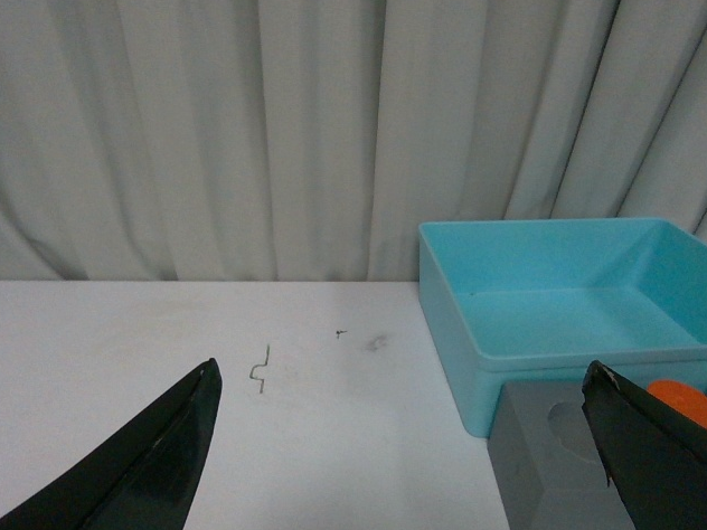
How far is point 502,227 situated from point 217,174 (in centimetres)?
33.9

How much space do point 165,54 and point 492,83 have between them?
0.330m

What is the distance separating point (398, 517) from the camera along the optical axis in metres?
0.330

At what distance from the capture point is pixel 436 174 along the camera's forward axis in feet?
1.683

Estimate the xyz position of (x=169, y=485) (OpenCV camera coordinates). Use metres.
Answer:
(-0.032, 0.039, 0.078)

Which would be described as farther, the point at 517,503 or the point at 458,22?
the point at 458,22

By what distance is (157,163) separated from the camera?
0.488 metres

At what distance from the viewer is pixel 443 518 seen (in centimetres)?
32.9

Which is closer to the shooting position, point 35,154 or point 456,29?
point 456,29

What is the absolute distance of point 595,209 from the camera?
55.0cm

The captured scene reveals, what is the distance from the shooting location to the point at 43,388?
0.438m

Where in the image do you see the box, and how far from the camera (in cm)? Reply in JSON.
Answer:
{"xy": [465, 331], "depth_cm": 36.4}

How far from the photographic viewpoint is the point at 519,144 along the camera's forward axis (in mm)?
507

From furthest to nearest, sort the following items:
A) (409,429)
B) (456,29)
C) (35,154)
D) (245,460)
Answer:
(35,154), (456,29), (409,429), (245,460)

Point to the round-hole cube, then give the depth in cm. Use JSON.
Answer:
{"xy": [541, 467], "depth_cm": 27.6}

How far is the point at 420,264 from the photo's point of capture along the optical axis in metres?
0.538

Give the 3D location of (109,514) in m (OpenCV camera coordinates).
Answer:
(-0.034, 0.035, 0.062)

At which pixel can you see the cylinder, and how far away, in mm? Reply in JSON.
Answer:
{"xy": [680, 398], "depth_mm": 327}

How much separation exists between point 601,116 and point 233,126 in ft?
1.304

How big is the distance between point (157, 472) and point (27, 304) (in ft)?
2.024
